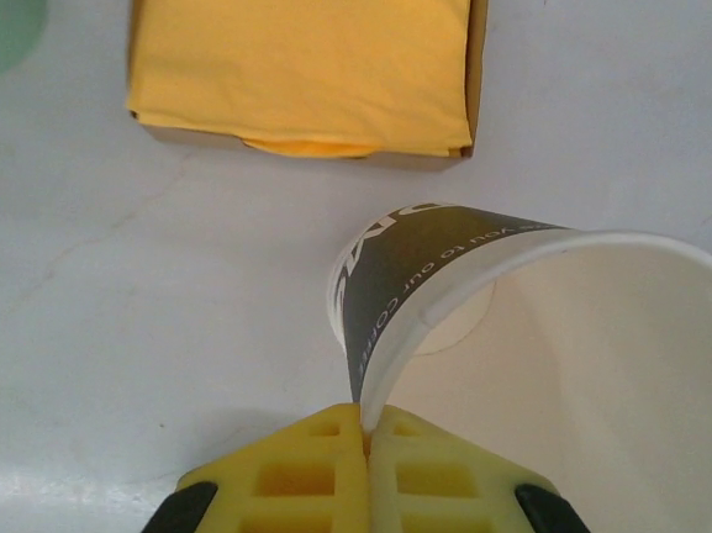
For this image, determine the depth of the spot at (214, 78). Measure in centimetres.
Approximately 28.7 centimetres.
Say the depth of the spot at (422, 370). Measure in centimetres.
Approximately 16.7 centimetres.
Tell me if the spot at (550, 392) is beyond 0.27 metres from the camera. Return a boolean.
False
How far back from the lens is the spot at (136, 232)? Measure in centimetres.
Approximately 32.8 centimetres.
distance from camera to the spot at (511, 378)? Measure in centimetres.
Approximately 15.5 centimetres.
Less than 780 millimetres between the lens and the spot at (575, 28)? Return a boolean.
True
